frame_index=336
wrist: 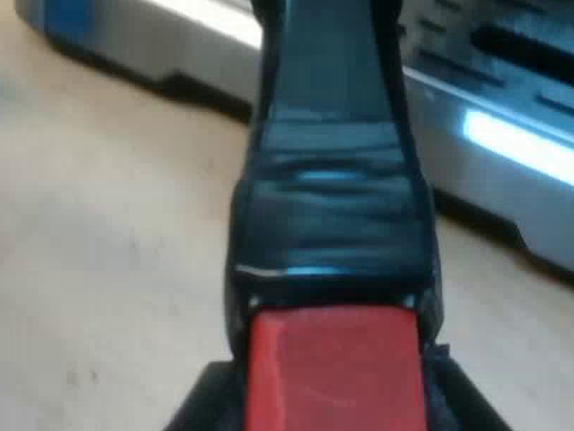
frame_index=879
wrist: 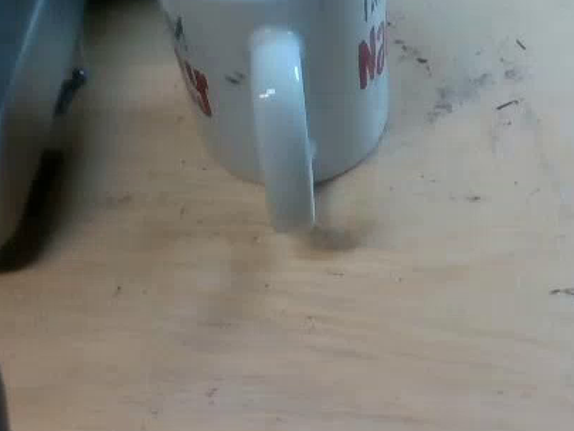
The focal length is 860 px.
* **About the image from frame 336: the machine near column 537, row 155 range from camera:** 30.7 cm.
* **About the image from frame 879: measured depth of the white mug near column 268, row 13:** 28.0 cm.
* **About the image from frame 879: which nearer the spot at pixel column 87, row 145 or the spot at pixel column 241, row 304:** The spot at pixel column 241, row 304.
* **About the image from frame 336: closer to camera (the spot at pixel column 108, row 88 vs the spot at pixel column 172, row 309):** The spot at pixel column 172, row 309.
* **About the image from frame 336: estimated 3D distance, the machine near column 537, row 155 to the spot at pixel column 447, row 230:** 5.8 cm.
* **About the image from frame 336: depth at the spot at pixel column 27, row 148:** 37.0 cm.
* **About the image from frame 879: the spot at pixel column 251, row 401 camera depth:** 29.3 cm.
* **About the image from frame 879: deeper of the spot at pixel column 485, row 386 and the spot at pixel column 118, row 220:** The spot at pixel column 118, row 220.
